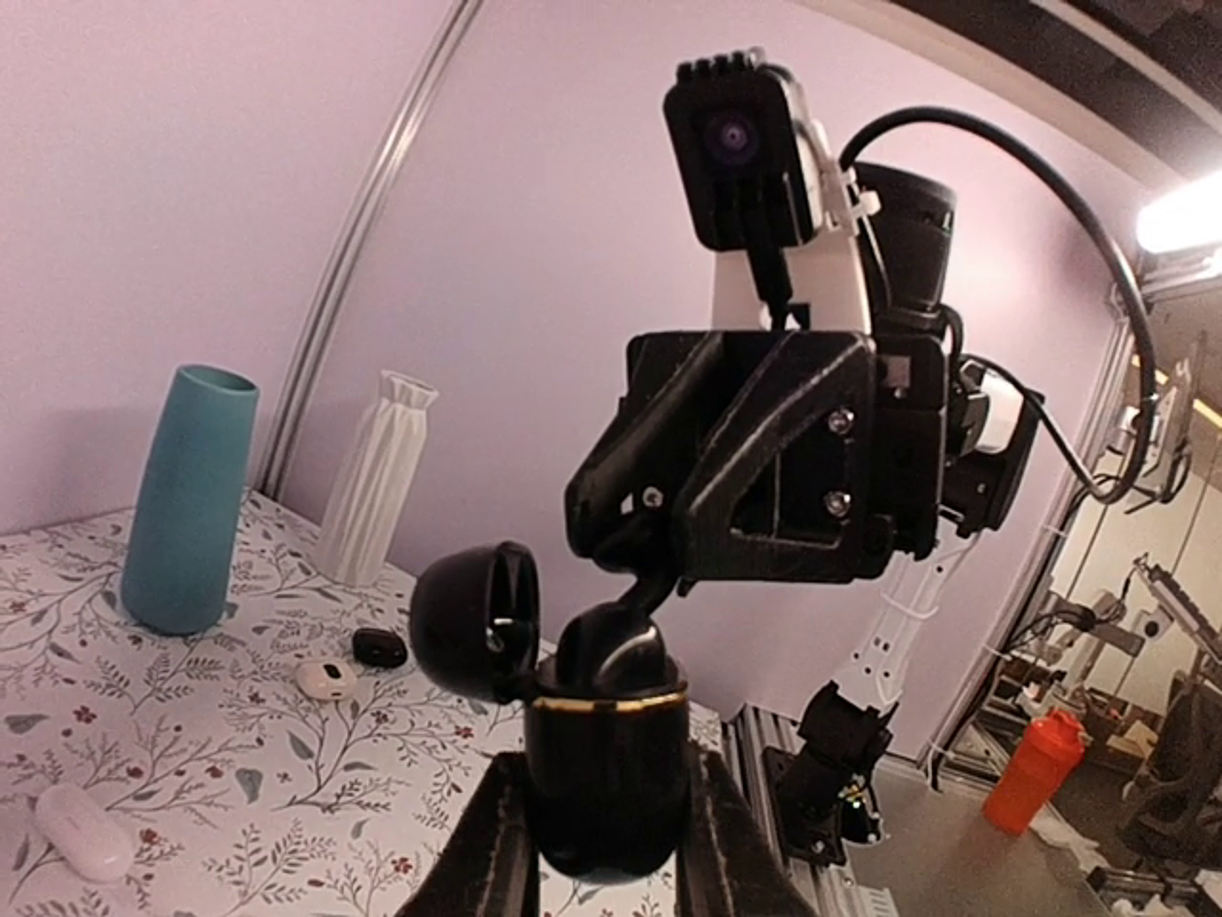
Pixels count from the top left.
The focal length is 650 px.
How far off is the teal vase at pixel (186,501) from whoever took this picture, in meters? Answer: 0.43 meters
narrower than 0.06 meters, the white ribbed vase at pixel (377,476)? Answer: Nope
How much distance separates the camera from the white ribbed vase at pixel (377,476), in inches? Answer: 26 inches
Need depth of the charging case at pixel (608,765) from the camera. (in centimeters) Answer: 7 centimeters
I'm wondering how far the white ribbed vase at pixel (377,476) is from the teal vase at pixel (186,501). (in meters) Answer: 0.25 meters
